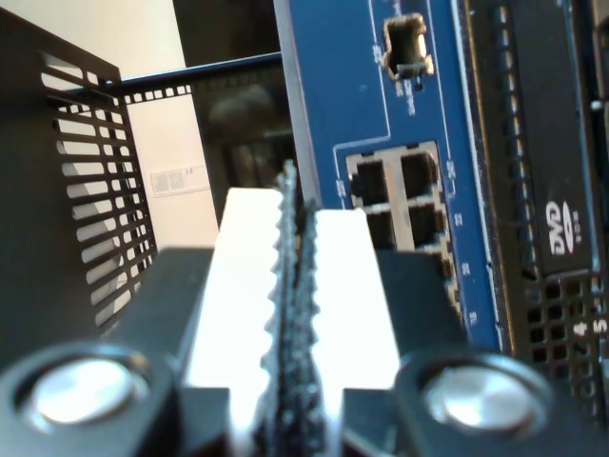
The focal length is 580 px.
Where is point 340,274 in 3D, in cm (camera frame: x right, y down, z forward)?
(0.5, 0.8, 9.2)

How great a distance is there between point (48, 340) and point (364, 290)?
0.935ft

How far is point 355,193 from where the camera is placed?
0.16 m

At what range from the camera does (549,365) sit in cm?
16.5

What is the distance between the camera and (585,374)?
0.542 feet

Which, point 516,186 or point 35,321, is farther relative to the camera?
point 35,321

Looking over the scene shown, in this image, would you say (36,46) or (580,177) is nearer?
(580,177)

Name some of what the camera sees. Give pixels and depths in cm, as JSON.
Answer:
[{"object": "blue switch", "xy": [382, 106], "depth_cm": 16.1}]

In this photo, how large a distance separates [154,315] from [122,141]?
481 millimetres

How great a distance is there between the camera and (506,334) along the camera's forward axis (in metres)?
0.17

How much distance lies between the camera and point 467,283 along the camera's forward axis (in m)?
0.17

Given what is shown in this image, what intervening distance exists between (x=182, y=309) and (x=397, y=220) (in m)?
0.10

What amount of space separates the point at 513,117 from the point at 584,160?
0.02 m

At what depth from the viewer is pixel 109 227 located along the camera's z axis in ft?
1.48

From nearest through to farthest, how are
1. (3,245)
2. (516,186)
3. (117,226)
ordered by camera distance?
(516,186) → (3,245) → (117,226)

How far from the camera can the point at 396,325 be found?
8.1 cm

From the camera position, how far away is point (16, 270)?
0.30m

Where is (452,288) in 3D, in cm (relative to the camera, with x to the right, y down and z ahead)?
(4.1, 1.8, 16.7)
